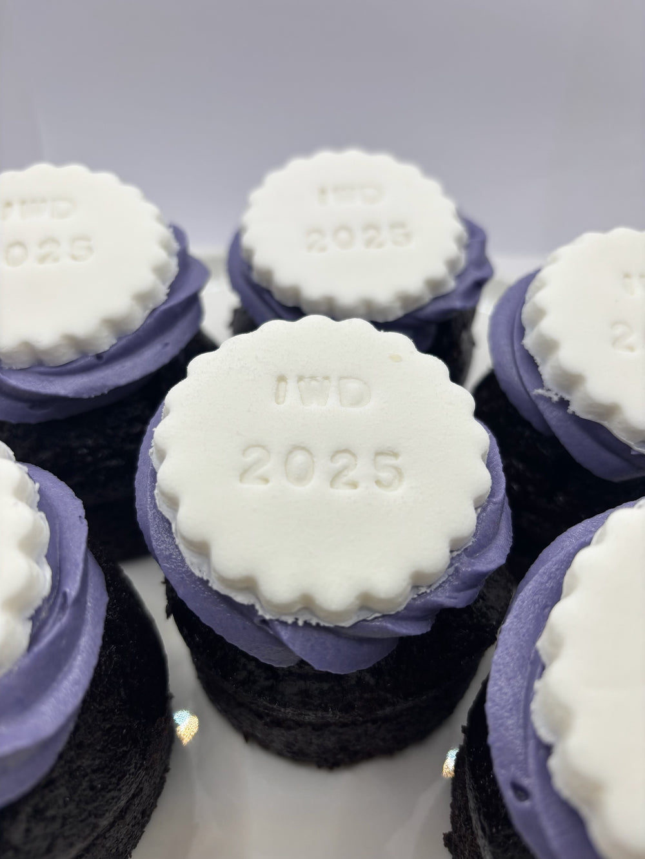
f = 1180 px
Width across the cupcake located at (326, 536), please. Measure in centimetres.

6.2 centimetres

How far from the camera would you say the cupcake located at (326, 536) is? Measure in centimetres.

19.7 centimetres

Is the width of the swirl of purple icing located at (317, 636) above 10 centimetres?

no

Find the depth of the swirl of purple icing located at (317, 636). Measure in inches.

7.8 inches

